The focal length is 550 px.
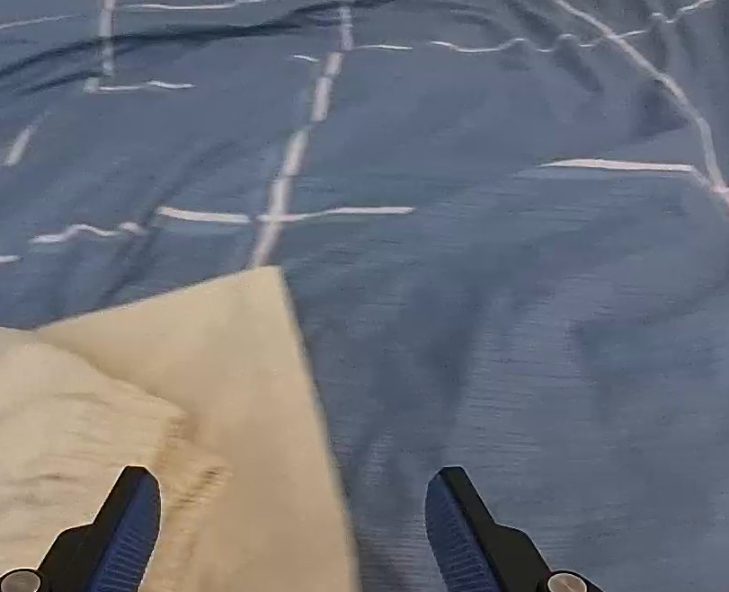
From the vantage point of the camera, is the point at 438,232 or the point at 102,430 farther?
the point at 438,232

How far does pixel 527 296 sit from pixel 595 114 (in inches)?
8.96

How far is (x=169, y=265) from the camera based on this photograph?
32.6 cm

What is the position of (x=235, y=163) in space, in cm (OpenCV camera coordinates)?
(-9.3, -9.9, 39.1)

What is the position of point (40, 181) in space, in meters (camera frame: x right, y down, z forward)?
(-0.276, -0.104, 0.413)

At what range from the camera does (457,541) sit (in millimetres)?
95

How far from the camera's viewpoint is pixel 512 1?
0.687 meters

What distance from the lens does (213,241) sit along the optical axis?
344mm

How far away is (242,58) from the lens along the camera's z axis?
1.885 feet

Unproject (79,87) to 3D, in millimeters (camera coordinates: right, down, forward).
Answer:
(-346, -267, 589)

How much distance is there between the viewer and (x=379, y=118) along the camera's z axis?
0.425 m

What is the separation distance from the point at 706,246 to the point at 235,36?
625mm

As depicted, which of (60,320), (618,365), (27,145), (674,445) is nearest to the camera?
(674,445)

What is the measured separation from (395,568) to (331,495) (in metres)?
0.038

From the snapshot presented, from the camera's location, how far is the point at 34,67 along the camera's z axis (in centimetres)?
61.8

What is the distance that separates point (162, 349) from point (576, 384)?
195mm

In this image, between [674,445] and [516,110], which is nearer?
[674,445]

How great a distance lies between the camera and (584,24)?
1.883 ft

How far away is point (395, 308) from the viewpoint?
28.1 centimetres

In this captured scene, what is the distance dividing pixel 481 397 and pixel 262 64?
0.458 metres

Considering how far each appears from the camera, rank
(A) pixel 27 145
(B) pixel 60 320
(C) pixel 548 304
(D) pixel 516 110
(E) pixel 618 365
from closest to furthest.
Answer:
(E) pixel 618 365 < (C) pixel 548 304 < (B) pixel 60 320 < (D) pixel 516 110 < (A) pixel 27 145

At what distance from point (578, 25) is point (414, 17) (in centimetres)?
21.7

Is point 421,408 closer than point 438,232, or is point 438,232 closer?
point 421,408
